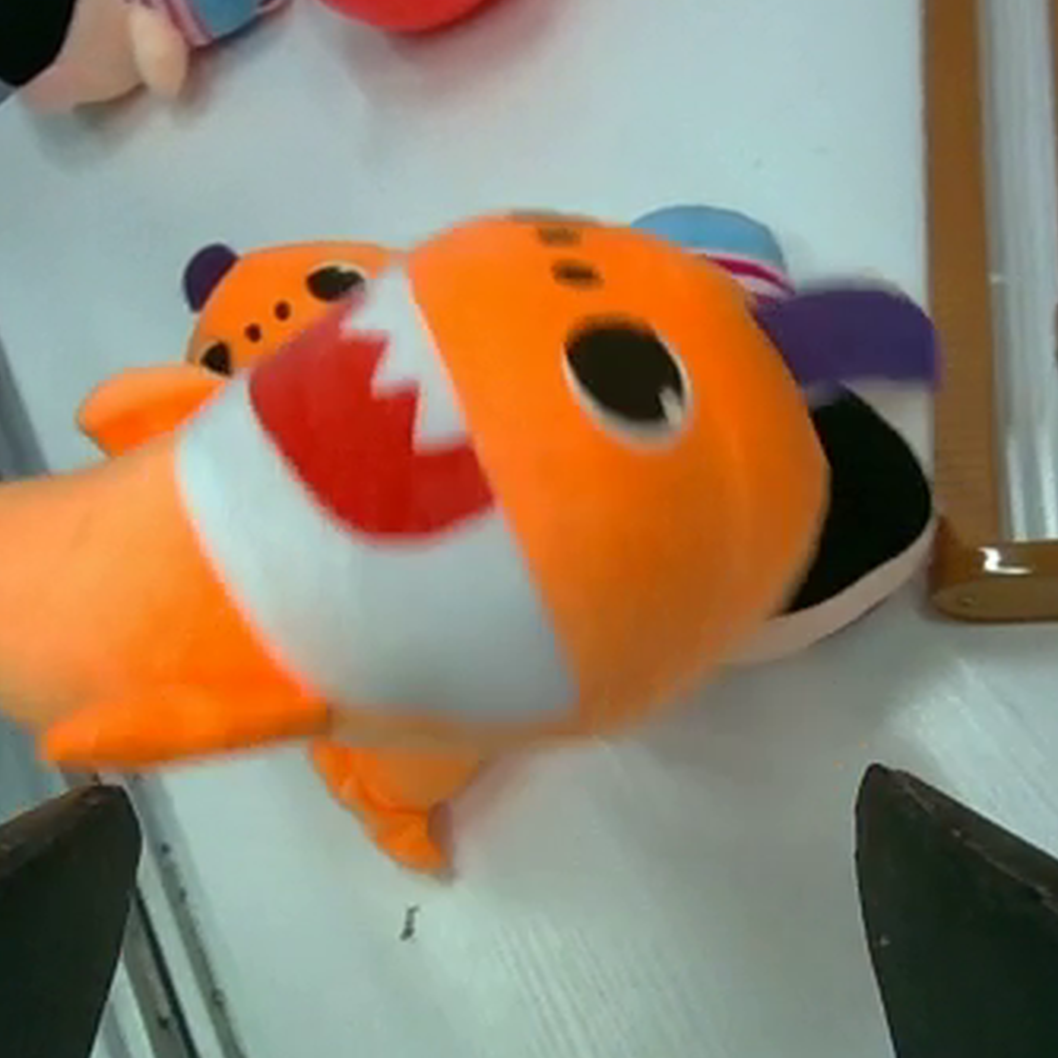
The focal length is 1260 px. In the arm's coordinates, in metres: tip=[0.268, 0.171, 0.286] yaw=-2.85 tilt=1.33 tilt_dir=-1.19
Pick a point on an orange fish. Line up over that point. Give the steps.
Orange fish: at (498, 508)
Spot straight below the gripper: (841, 1053)
Offset right in the picture ~ -0.010 m
Offset up in the picture ~ 0.057 m
Picture right, in the arm's axes = (cos(yaw), sin(yaw)) = (cos(-2.85), sin(-2.85)) = (-0.958, -0.287)
Picture up, in the arm's axes = (-sin(yaw), cos(yaw)) = (0.287, -0.958)
Move = offset right * picture right + offset up * picture up = -0.010 * (-0.958, -0.287) + 0.057 * (0.287, -0.958) = (0.026, -0.052) m
New position = tip + move = (0.268, 0.171) + (0.026, -0.052) = (0.294, 0.119) m
Length of the move = sqrt(0.026**2 + (-0.052)**2) = 0.058 m
Lined up to begin with (within 0.02 m)? 0.058 >= 0.02, so no
